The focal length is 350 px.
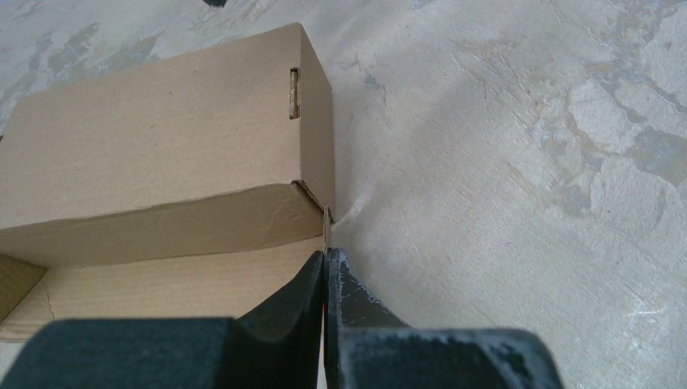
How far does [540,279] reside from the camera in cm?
14.8

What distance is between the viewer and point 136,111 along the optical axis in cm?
17.4

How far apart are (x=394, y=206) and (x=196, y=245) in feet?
0.337

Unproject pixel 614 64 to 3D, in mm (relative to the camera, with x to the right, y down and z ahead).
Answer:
(141, -71, 183)

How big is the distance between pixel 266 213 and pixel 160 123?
7.0 centimetres

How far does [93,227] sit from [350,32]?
0.193 m

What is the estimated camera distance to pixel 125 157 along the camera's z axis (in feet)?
0.531

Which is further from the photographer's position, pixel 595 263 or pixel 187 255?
pixel 187 255

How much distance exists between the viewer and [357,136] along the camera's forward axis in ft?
0.662

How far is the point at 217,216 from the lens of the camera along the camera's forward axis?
6.12 inches

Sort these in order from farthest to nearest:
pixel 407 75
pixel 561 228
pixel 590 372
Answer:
pixel 407 75 → pixel 561 228 → pixel 590 372

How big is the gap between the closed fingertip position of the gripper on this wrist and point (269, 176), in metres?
0.042

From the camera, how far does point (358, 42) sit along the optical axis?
234 millimetres

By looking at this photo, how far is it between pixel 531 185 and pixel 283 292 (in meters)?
0.131

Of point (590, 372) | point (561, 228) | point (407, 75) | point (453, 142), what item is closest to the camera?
point (590, 372)

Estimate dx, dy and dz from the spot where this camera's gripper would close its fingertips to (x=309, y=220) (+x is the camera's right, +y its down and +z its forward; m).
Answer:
(-0.010, -0.013, 0.013)

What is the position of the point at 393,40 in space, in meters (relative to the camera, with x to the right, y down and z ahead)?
(0.029, -0.103, 0.228)

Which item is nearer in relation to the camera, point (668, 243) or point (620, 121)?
point (668, 243)

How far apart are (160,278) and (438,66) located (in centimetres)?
20.0

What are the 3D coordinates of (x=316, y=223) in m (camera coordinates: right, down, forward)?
(-0.015, 0.012, 0.165)

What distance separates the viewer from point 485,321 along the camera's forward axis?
0.480 ft

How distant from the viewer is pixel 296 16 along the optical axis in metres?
0.262

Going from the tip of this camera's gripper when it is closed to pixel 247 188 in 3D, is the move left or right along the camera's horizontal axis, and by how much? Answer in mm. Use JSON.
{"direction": "left", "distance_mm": 33}

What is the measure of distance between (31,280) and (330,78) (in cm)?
21.5

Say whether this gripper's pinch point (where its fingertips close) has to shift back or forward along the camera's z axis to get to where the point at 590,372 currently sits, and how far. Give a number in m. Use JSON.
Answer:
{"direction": "back", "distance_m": 0.018}

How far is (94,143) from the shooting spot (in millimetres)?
172

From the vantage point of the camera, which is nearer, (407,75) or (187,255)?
(187,255)
